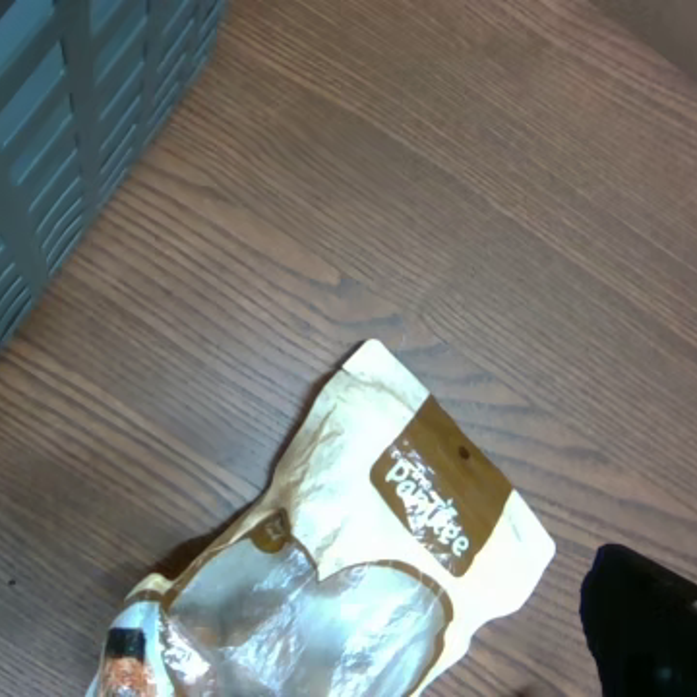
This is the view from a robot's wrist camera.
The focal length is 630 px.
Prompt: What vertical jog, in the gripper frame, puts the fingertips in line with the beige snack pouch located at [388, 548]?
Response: Shift 5.5 in down.

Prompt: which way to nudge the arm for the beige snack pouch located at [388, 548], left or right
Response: I'd say right.

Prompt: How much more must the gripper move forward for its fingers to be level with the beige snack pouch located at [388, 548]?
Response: 6.0 in more.

